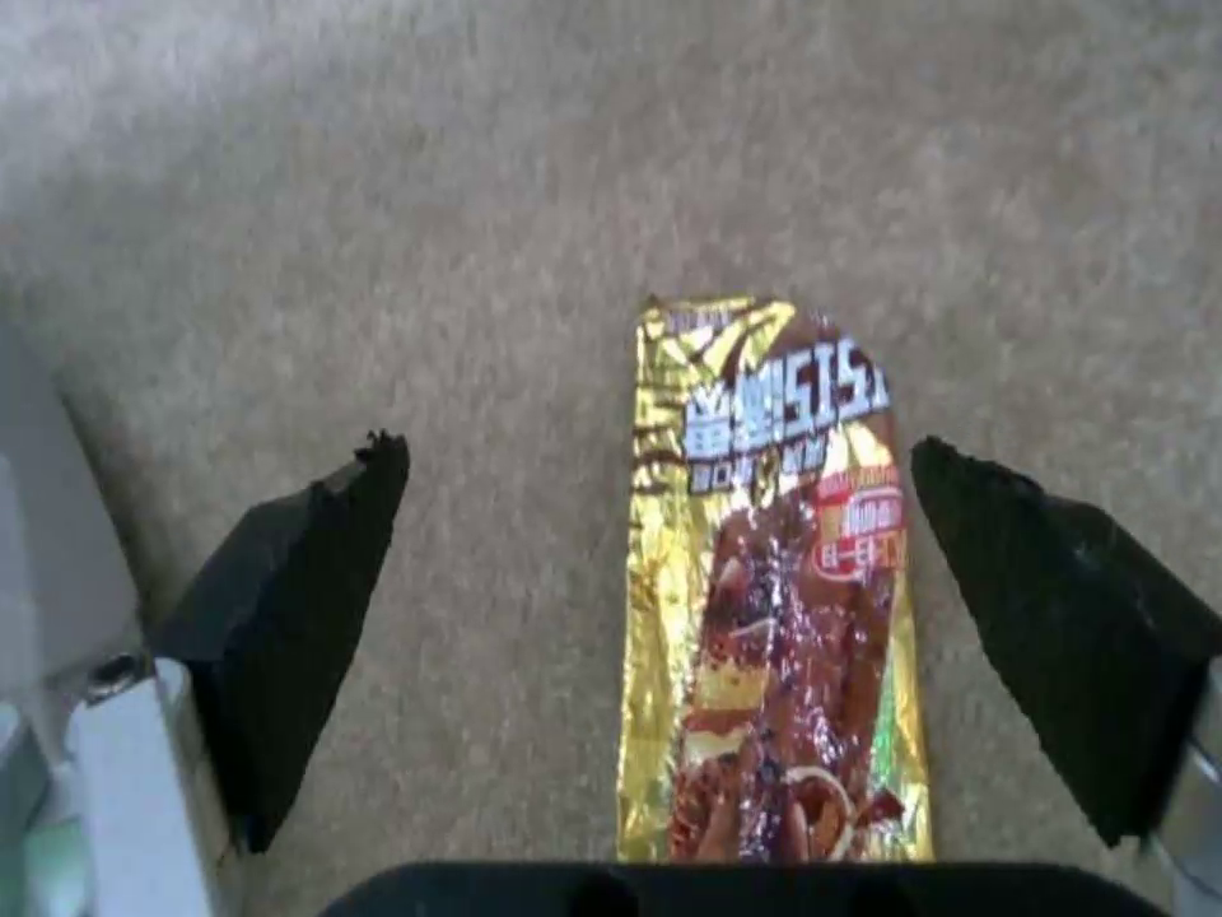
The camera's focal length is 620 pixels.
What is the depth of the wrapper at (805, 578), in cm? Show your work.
Actual size ≈ 7.1 cm
Edge pixels: (626, 578), (908, 578)
Size in pixels = 908 − 626 = 282 px
Distance from the camera = focal length × actual size / size in pixels = 620 × 7.1 / 282 = 15.6 cm
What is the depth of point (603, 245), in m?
0.22
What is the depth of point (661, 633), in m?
0.16
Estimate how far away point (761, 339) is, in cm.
17.6
